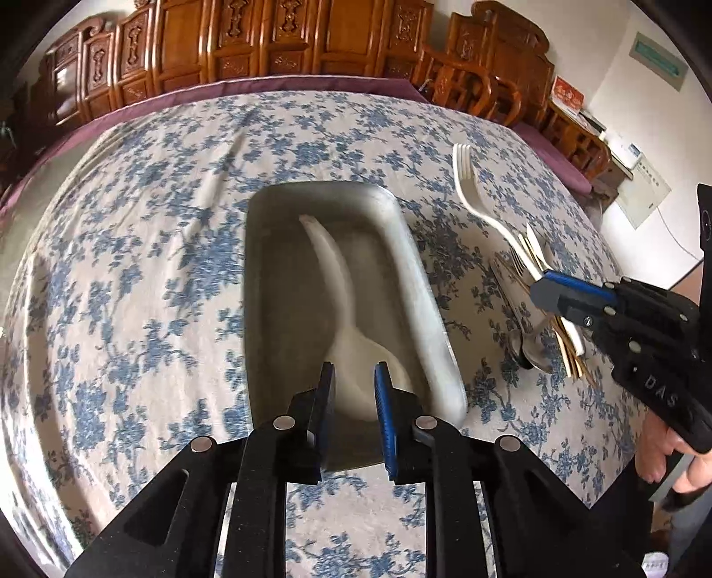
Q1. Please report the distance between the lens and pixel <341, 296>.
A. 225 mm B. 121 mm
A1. A

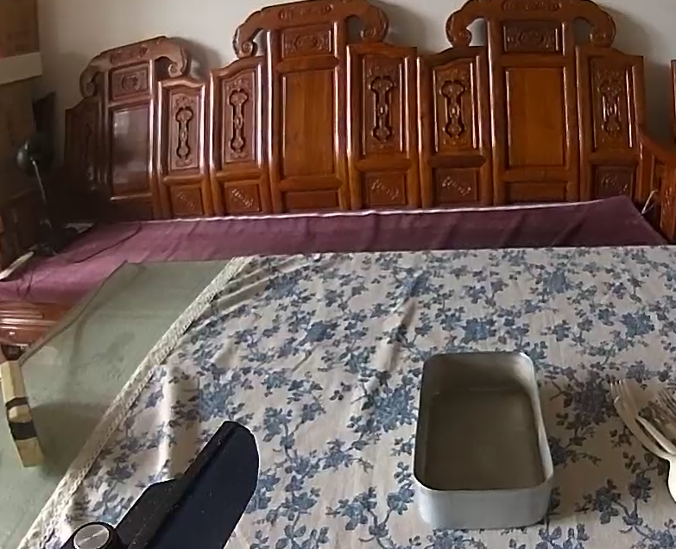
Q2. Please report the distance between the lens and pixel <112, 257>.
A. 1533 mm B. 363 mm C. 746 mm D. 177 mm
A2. A

